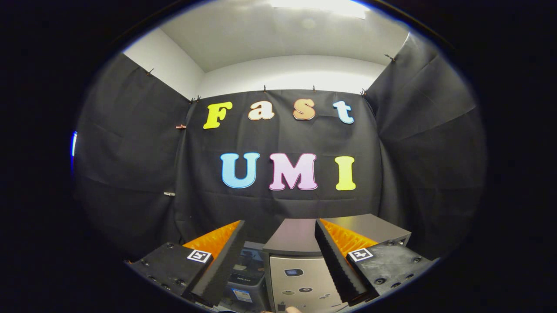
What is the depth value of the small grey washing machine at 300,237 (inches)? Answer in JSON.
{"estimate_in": 14.4}
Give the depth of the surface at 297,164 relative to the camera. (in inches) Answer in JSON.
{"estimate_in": 42.0}
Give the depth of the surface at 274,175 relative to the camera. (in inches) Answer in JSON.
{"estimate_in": 41.6}
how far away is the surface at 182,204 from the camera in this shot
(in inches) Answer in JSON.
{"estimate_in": 39.7}
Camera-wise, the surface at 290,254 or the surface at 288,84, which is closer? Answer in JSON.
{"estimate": "surface at 290,254"}
